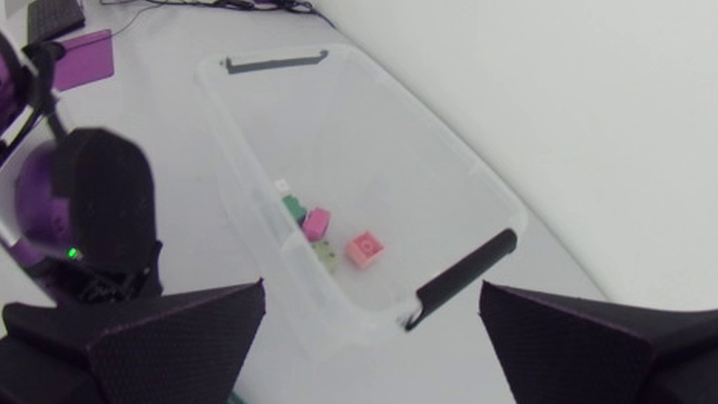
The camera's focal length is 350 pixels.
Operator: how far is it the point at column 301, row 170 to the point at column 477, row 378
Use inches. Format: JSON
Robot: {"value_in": 13.7}
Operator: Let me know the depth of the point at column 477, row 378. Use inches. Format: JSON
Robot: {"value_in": 13.5}
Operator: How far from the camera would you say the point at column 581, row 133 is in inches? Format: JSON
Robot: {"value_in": 18.4}
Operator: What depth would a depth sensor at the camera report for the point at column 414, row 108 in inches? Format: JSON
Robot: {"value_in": 13.0}
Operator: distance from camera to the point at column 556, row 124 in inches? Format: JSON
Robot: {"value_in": 19.7}
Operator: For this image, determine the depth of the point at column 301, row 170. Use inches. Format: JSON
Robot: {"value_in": 18.7}
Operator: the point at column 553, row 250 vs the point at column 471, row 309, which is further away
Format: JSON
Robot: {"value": "point at column 553, row 250"}
